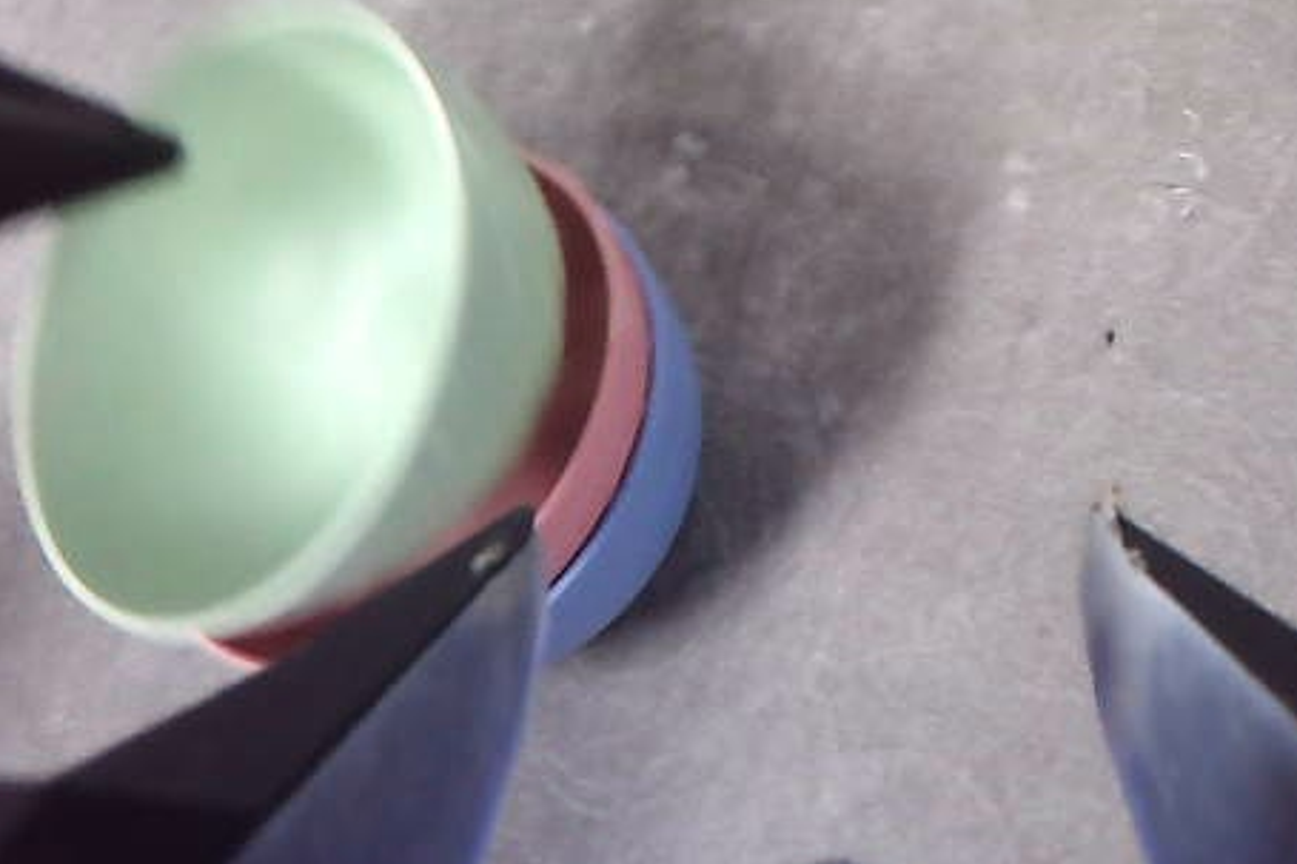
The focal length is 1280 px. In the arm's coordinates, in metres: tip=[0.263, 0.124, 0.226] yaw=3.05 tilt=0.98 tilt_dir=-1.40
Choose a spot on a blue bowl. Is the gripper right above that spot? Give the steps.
Blue bowl: at (654, 469)
Where the gripper would land: (1136, 861)
Gap right in the image ≈ -0.096 m
Gap up in the image ≈ 0.084 m
Image right, in the arm's axes = (cos(yaw), sin(yaw)) = (cos(3.05), sin(3.05)) = (-0.996, 0.091)
Image up, in the arm's axes = (-sin(yaw), cos(yaw)) = (-0.091, -0.996)
Move = gap right × image right + gap up × image up = -0.096 × (-0.996, 0.091) + 0.084 × (-0.091, -0.996) = (0.088, -0.092) m
New position = tip + move = (0.263, 0.124) + (0.088, -0.092) = (0.351, 0.032) m
Length of the move = √(0.088² + (-0.092)²) = 0.127 m
Lined up (within 0.02 m)? 0.127 ≥ 0.02, so no
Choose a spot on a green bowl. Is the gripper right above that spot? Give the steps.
Green bowl: at (269, 326)
Where the gripper would land: (1136, 861)
Gap right in the image ≈ -0.181 m
Gap up in the image ≈ 0.115 m
Image right, in the arm's axes = (cos(yaw), sin(yaw)) = (cos(3.05), sin(3.05)) = (-0.996, 0.091)
Image up, in the arm's axes = (-sin(yaw), cos(yaw)) = (-0.091, -0.996)
Move = gap right × image right + gap up × image up = -0.181 × (-0.996, 0.091) + 0.115 × (-0.091, -0.996) = (0.170, -0.131) m
New position = tip + move = (0.263, 0.124) + (0.170, -0.131) = (0.433, -0.007) m
Length of the move = √(0.170² + (-0.131)²) = 0.215 m
Lined up (within 0.02 m)? 0.215 ≥ 0.02, so no
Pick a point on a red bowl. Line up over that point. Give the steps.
Red bowl: at (605, 386)
Where the gripper would land: (1136, 861)
Gap right in the image ≈ -0.090 m
Gap up in the image ≈ 0.088 m
Image right, in the arm's axes = (cos(yaw), sin(yaw)) = (cos(3.05), sin(3.05)) = (-0.996, 0.091)
Image up, in the arm's axes = (-sin(yaw), cos(yaw)) = (-0.091, -0.996)
Move = gap right × image right + gap up × image up = -0.090 × (-0.996, 0.091) + 0.088 × (-0.091, -0.996) = (0.082, -0.096) m
New position = tip + move = (0.263, 0.124) + (0.082, -0.096) = (0.345, 0.028) m
Length of the move = √(0.082² + (-0.096)²) = 0.126 m
Already lined up (within 0.02 m)? 0.126 ≥ 0.02, so no
